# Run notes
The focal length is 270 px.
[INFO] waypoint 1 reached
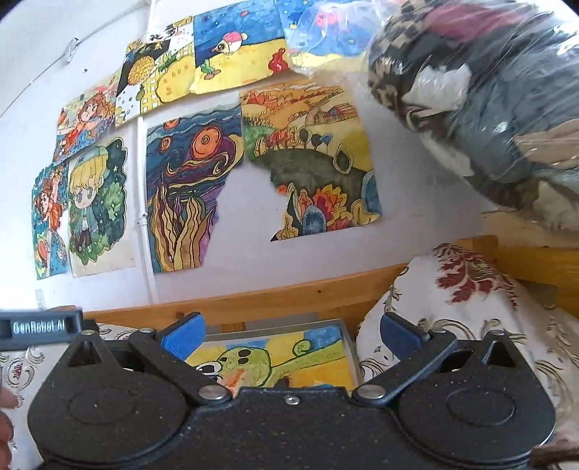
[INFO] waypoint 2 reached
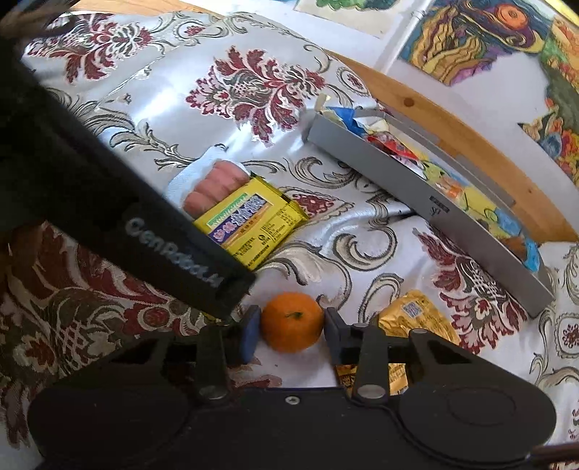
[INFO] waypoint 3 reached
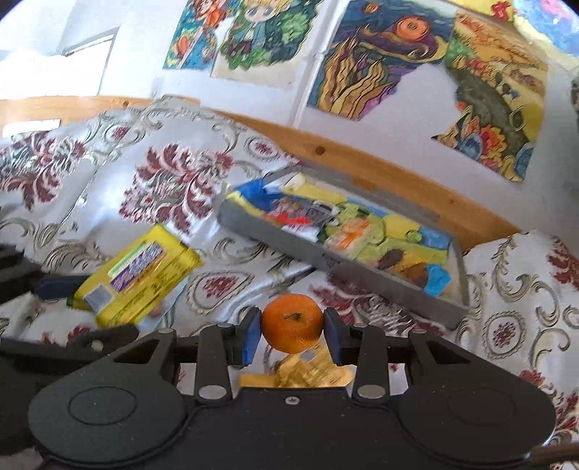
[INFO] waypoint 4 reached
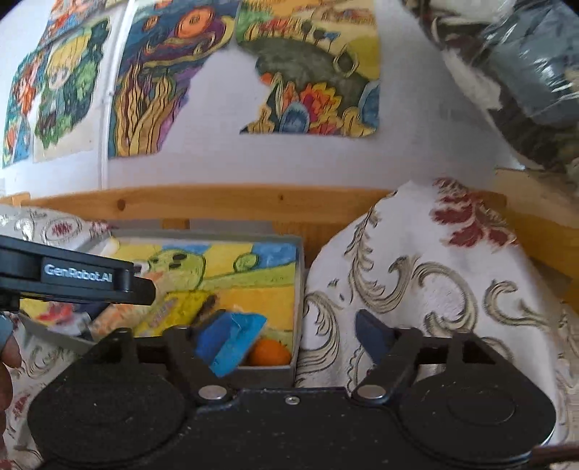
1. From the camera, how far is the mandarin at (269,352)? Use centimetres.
19.7
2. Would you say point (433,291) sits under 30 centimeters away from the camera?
Yes.
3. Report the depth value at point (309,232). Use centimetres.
41.2
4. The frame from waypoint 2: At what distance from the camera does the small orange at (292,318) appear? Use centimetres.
13.6
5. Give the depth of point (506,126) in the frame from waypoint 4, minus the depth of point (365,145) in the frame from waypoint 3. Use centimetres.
-32.5
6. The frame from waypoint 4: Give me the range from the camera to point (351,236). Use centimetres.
31.1
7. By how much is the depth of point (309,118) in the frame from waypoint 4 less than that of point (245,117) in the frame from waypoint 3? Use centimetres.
14.0
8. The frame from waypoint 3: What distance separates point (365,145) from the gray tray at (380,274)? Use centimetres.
37.4
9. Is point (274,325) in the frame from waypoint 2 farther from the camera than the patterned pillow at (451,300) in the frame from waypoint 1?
No.
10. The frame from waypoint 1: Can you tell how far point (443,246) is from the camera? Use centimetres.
40.3
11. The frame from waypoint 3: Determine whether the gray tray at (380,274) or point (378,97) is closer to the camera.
gray tray at (380,274)
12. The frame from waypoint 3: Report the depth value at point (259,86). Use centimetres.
60.3
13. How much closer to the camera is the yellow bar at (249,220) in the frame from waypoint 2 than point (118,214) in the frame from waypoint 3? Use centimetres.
12.3
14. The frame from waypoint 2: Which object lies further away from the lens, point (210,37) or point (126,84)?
point (210,37)
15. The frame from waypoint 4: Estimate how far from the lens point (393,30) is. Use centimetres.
36.6
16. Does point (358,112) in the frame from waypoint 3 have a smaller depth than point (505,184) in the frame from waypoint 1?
No.
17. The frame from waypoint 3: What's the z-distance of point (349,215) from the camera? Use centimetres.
48.6
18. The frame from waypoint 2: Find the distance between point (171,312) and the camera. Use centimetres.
14.3
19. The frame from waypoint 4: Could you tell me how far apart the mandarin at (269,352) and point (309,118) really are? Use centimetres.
38.8
